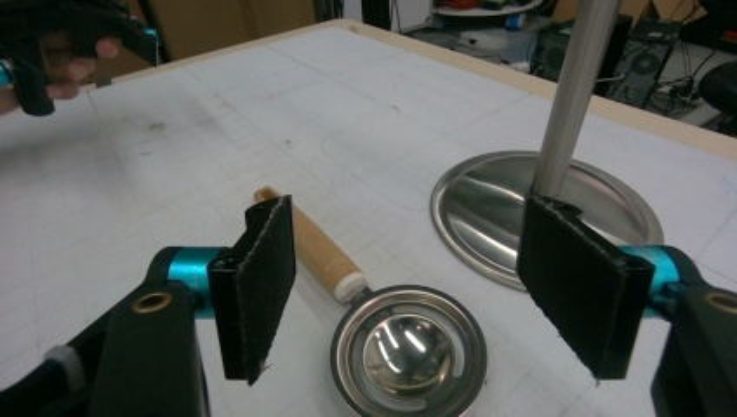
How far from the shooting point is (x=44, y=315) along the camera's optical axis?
0.221 metres

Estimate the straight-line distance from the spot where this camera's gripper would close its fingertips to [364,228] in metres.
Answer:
0.146

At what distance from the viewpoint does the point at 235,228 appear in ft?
0.877

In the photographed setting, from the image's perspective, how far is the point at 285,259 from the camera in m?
0.097

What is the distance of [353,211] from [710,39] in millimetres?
2831

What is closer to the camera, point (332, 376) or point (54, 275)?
point (332, 376)

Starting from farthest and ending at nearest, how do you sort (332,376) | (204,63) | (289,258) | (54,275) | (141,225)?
(204,63)
(141,225)
(54,275)
(332,376)
(289,258)

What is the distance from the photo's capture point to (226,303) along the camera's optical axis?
0.069m

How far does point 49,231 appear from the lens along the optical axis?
27.9cm

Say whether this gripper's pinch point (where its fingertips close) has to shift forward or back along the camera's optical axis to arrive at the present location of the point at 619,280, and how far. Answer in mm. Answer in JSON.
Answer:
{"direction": "back", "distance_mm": 46}

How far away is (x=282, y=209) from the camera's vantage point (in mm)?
96

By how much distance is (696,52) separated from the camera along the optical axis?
6.788 feet

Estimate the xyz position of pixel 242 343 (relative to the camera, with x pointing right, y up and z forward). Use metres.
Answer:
(-0.023, -0.025, 0.070)

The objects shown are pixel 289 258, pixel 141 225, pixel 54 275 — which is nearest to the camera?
pixel 289 258

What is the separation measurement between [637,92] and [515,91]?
1.366 meters

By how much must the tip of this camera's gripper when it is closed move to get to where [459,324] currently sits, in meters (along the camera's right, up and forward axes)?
(0.036, -0.050, 0.070)

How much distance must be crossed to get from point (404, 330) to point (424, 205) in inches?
4.22

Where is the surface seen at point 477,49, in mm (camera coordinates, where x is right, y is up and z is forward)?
(667, 969, 2300)

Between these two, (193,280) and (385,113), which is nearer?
(193,280)

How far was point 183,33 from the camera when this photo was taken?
1.605 metres

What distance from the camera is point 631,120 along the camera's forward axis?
341mm

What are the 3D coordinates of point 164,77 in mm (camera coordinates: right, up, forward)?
(-280, 180, 517)

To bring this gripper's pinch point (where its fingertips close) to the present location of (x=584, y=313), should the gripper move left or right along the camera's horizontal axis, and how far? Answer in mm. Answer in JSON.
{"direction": "right", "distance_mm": 35}

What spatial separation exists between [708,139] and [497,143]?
0.170m

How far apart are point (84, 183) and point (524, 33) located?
2.724 metres

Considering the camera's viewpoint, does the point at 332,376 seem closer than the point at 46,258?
Yes

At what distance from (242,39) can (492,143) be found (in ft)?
5.756
